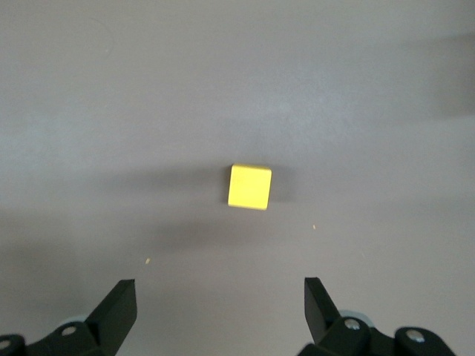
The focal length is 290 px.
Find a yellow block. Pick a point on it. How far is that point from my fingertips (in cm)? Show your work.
Where the fingertips would meet: at (220, 283), depth ≈ 16.4 cm
Yellow block: at (249, 185), depth ≈ 36.0 cm
Forward = object depth − fingertip depth = 36.0 − 16.4 = 19.6 cm
Right of the fingertips ≈ 2.4 cm
Down from the fingertips ≈ -5.1 cm
Straight-line distance = √(forward² + right² + down²) = √(19.6² + 2.4² + (-5.1)²) = 20.4 cm
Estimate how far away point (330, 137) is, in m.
0.391
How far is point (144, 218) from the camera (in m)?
0.418
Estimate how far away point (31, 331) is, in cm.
45.1
